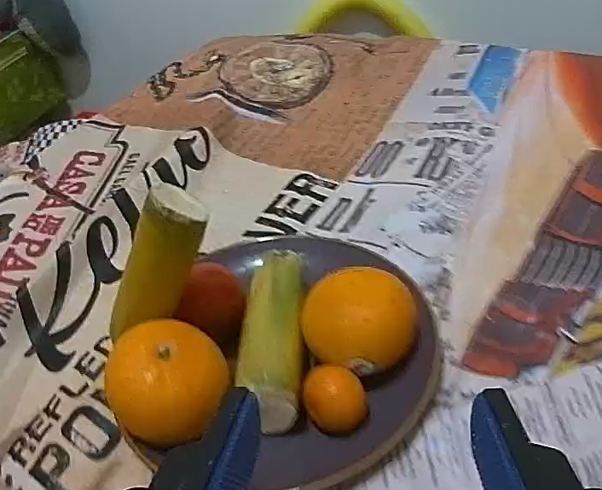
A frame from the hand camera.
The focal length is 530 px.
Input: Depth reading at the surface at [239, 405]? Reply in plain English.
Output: I'd estimate 10.6 cm.
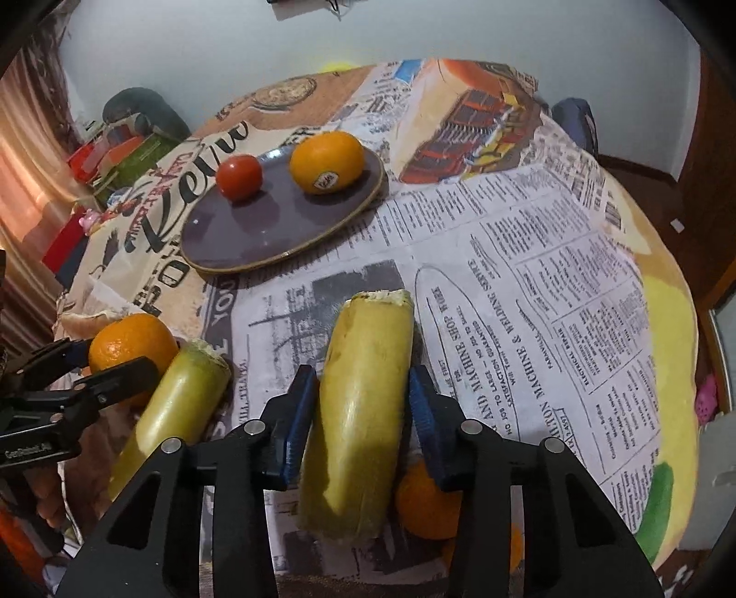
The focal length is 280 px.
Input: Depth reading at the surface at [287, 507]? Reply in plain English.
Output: I'd estimate 10.7 cm.
